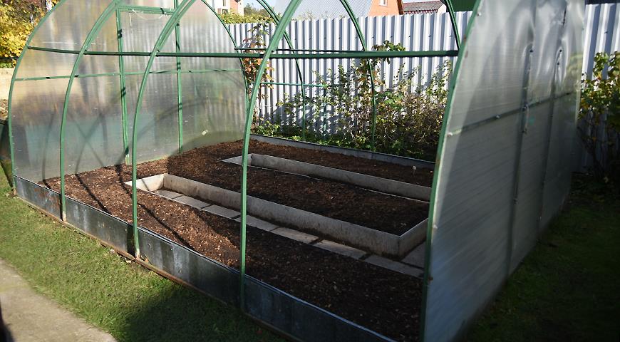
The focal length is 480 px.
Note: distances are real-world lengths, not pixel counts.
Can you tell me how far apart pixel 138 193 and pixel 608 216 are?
20.2 ft

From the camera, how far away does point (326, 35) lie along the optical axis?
33.4ft

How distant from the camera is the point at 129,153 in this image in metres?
8.21

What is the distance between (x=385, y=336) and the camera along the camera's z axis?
10.9 feet

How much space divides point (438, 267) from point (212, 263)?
6.61 ft

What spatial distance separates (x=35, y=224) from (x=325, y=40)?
21.8 ft

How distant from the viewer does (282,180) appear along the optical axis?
7.11 meters

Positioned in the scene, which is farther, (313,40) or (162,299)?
(313,40)

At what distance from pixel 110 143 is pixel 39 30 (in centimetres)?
199

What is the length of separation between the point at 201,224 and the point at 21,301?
1917 millimetres

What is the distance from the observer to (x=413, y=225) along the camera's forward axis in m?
5.33

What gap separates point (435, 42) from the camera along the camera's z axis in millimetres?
8664

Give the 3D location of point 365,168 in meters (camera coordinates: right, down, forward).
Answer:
(0.86, -0.04, 7.47)

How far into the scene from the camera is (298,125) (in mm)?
10664

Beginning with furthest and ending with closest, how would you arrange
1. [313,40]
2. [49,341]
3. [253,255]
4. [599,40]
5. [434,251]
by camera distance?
[313,40] → [599,40] → [253,255] → [49,341] → [434,251]

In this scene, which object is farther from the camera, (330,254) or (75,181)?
(75,181)

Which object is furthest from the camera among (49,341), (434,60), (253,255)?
(434,60)

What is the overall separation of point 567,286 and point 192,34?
704 cm

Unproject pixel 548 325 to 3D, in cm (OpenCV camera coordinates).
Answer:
(186, 121, 376)

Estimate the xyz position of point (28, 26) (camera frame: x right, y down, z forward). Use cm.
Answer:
(-693, -357, 1184)

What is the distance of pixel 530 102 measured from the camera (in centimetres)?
405

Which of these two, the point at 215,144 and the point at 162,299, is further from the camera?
the point at 215,144

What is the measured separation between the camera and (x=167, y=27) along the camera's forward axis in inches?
194
